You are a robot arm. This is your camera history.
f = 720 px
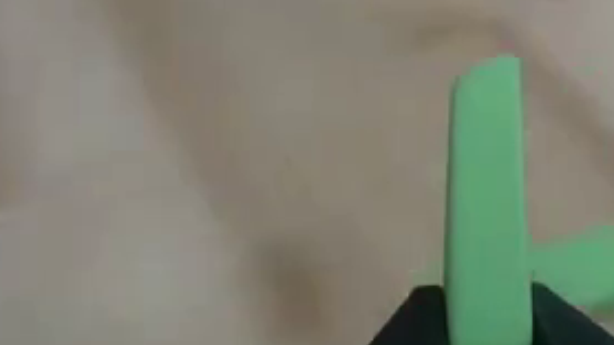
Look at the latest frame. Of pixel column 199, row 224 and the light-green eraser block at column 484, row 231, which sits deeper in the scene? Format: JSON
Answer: {"answer": "pixel column 199, row 224"}
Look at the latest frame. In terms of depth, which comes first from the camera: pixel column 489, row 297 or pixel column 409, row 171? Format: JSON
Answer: {"answer": "pixel column 489, row 297"}
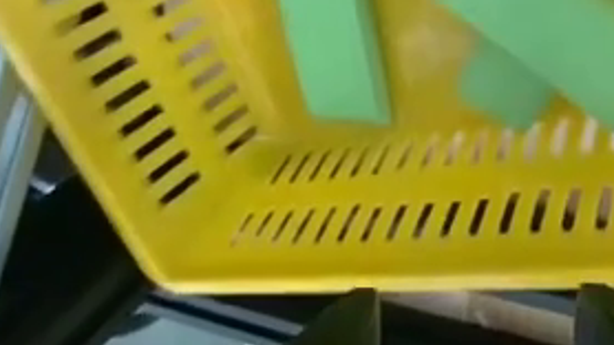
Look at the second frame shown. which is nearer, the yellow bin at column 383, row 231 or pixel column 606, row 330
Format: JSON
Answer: {"answer": "pixel column 606, row 330"}
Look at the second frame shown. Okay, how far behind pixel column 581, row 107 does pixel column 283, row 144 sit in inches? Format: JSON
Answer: {"answer_in": 2.5}
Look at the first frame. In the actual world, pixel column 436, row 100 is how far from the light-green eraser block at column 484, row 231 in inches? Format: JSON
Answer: {"answer_in": 6.0}
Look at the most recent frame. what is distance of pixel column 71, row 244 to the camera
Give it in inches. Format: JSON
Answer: {"answer_in": 8.0}
